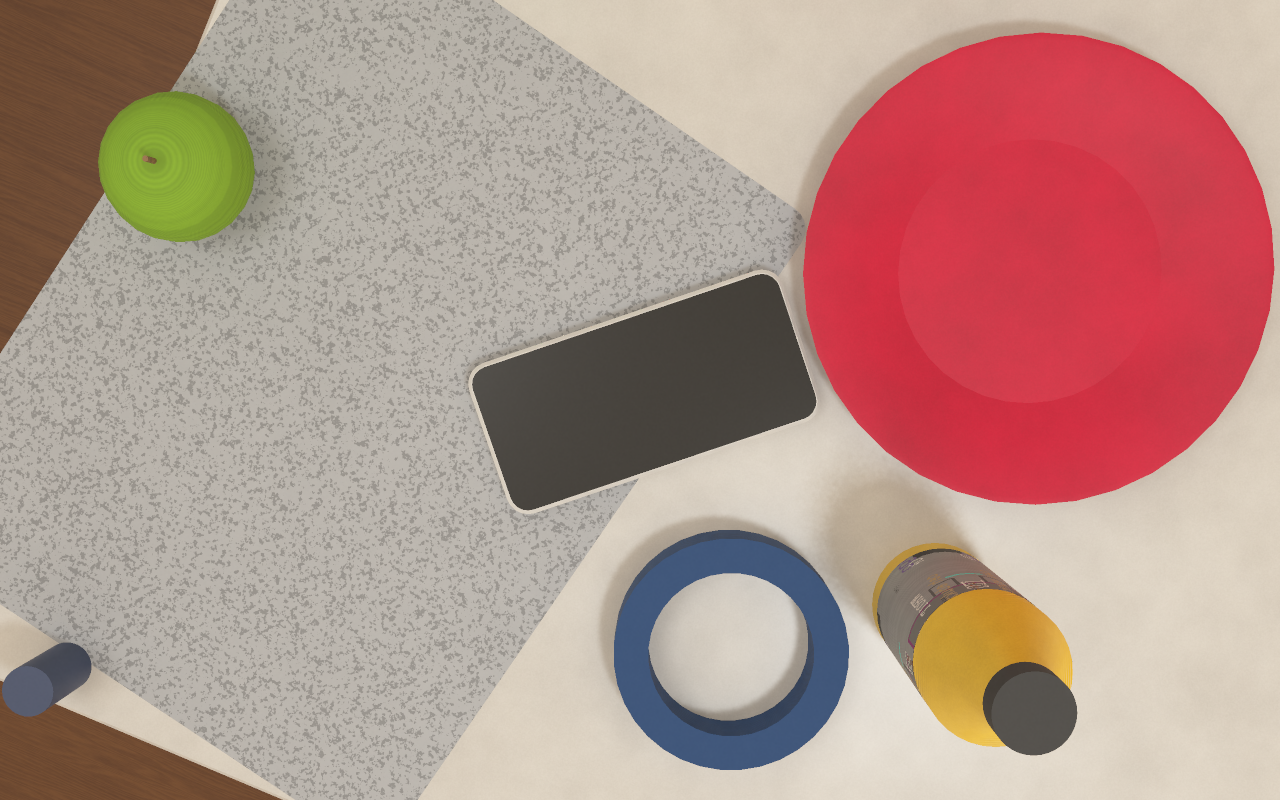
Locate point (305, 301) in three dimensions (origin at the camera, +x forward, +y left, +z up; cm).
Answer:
(65.7, 15.6, 4.6)

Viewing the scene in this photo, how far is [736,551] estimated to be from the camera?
0.641 meters

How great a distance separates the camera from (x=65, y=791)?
144.9 centimetres

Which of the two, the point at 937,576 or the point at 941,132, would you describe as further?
the point at 941,132

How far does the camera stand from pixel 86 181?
140.3cm

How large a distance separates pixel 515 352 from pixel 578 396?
0.117 feet

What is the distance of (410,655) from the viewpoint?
0.669m

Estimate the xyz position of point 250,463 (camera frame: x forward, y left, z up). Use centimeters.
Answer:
(66.3, 18.4, -3.0)

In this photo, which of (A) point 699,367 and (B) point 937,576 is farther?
(A) point 699,367

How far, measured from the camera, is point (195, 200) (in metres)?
0.601

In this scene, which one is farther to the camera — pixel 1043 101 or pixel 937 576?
pixel 1043 101

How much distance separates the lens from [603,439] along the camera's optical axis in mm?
653

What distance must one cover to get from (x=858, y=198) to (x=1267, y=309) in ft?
0.627

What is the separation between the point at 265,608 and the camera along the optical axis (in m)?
0.668

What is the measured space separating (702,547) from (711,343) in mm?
94

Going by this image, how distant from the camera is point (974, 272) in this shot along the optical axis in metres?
0.650

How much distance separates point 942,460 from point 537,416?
18.7cm
